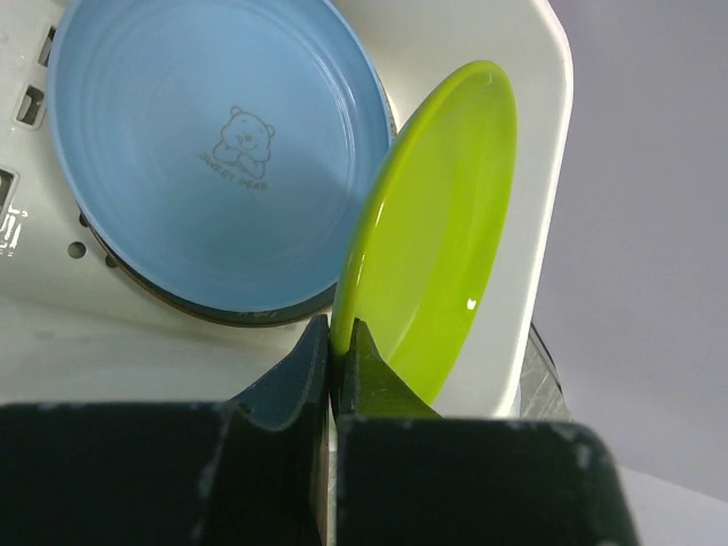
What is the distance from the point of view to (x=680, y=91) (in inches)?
12.23

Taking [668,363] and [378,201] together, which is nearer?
[378,201]

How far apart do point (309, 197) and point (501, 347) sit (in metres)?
0.160

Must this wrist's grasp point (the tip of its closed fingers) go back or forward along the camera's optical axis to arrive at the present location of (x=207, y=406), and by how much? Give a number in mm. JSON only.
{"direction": "back", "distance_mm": 114}

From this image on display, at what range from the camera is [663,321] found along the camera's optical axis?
1.698 feet

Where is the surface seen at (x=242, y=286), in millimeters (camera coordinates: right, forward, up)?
(-69, 257, -6)

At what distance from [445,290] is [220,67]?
0.179 m

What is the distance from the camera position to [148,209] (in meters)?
0.229

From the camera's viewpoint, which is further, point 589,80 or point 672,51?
point 589,80

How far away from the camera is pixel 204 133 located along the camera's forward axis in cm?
25.1

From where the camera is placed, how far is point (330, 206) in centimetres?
29.7

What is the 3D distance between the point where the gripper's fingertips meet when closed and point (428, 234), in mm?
73

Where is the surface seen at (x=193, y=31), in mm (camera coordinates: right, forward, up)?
(-91, 237, 132)

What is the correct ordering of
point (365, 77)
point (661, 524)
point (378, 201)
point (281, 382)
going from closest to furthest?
point (281, 382) < point (378, 201) < point (365, 77) < point (661, 524)

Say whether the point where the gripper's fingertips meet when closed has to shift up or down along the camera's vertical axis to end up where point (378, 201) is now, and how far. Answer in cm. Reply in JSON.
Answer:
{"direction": "up", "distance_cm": 3.7}

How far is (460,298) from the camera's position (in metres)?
0.232

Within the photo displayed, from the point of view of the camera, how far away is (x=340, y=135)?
0.300 metres

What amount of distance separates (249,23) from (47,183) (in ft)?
0.461

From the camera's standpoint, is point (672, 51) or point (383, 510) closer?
point (383, 510)

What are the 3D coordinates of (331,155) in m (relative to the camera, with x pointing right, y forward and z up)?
(-0.021, 0.299, 0.081)

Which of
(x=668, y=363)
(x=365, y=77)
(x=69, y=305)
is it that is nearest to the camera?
(x=69, y=305)

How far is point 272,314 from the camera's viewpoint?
273 mm

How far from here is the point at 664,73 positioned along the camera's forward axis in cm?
30.7

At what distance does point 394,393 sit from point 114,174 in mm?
200

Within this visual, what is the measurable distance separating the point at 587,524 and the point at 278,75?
29.1 cm

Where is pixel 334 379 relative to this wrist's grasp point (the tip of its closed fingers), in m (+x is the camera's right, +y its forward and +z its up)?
(0.000, -0.057, -0.004)

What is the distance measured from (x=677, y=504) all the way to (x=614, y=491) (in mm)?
1067
